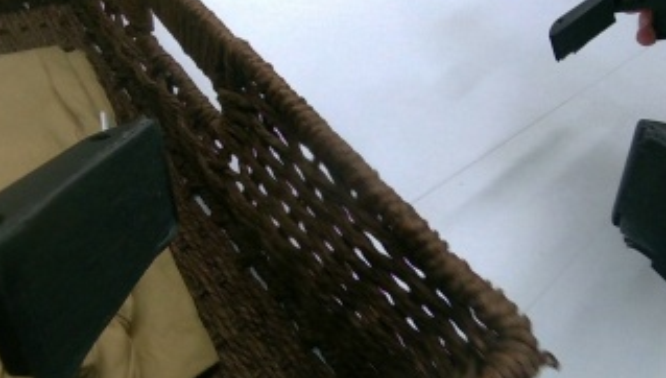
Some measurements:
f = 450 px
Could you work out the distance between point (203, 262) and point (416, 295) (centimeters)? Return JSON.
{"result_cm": 13.1}

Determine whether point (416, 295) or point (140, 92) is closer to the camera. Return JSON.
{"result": "point (416, 295)"}

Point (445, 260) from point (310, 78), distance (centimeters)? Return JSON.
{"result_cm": 24.9}

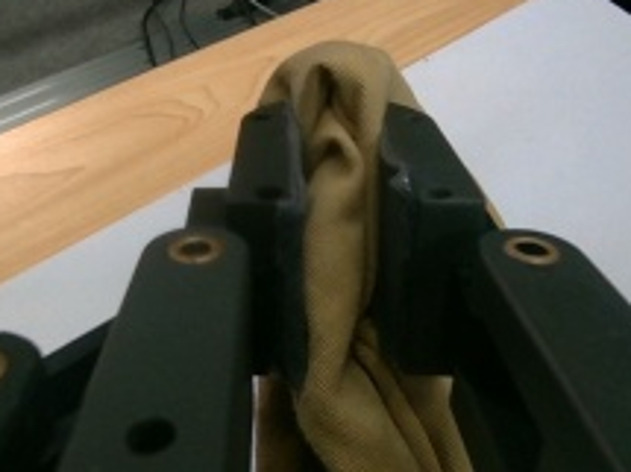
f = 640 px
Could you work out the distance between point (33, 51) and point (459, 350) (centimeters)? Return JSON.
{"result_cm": 137.8}

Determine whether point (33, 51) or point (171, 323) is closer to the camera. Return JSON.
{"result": "point (171, 323)"}

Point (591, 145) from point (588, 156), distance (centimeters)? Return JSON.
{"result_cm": 1.2}

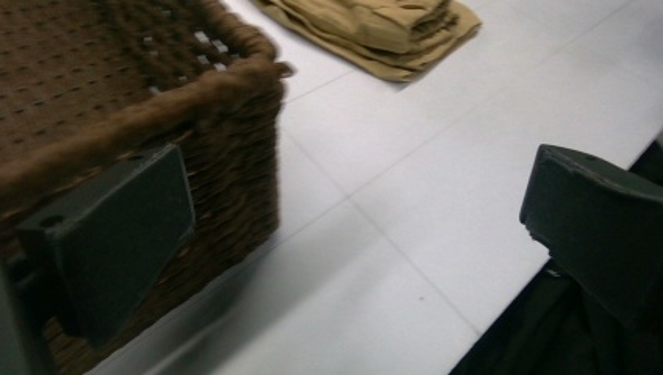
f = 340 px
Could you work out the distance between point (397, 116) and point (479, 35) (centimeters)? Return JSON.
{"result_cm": 15.0}

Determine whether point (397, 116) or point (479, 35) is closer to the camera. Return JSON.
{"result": "point (397, 116)"}

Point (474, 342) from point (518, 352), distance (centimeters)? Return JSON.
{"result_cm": 2.4}

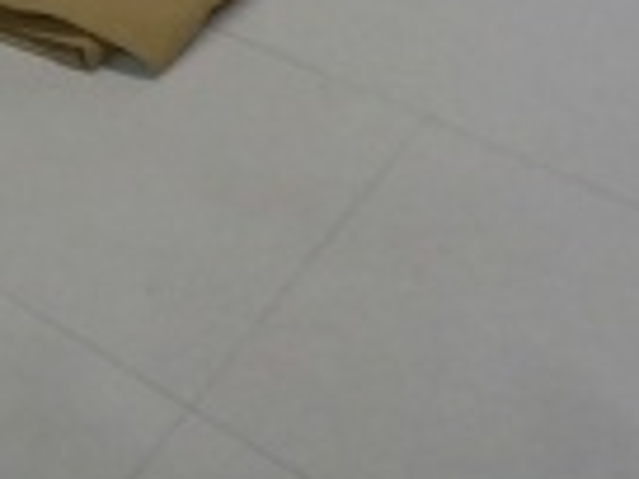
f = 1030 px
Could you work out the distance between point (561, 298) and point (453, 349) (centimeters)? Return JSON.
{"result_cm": 2.6}

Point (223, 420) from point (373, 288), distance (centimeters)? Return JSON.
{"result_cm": 4.4}

